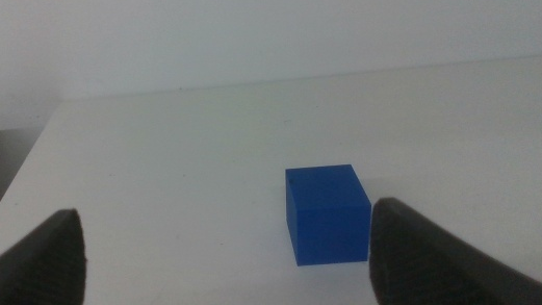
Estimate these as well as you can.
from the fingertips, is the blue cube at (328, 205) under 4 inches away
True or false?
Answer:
False.
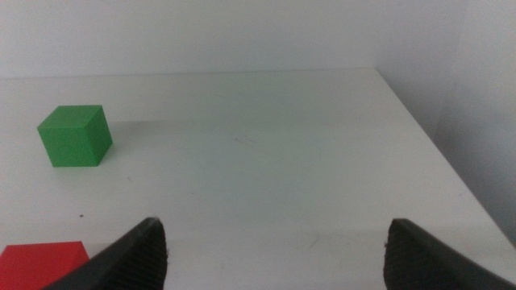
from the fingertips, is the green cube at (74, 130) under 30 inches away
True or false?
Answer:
True.
